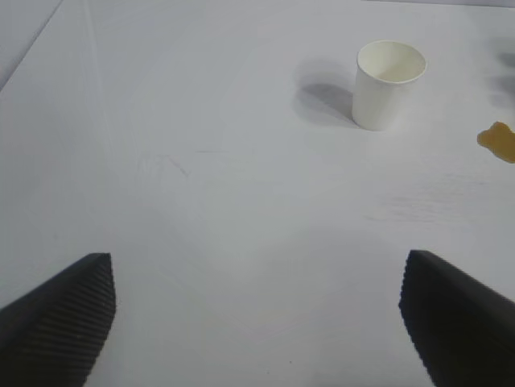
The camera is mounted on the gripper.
Input: need width of the cup
A) 2.5 in
B) 1.4 in
Output: A)
